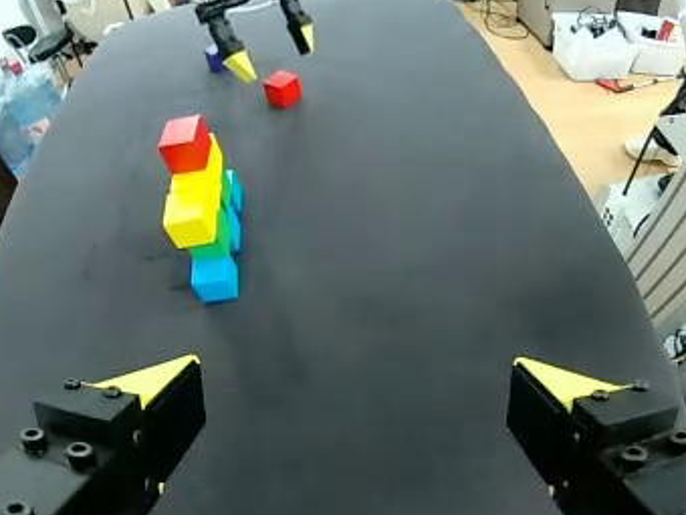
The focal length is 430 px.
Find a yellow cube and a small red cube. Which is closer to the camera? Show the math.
Yellow cube: pixel (188, 219), depth ≈ 28.0 cm
Small red cube: pixel (283, 89), depth ≈ 47.5 cm
Compare the depths: 28.0 < 47.5
Answer: yellow cube
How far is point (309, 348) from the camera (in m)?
0.307
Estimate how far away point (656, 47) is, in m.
1.614
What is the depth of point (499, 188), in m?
0.387
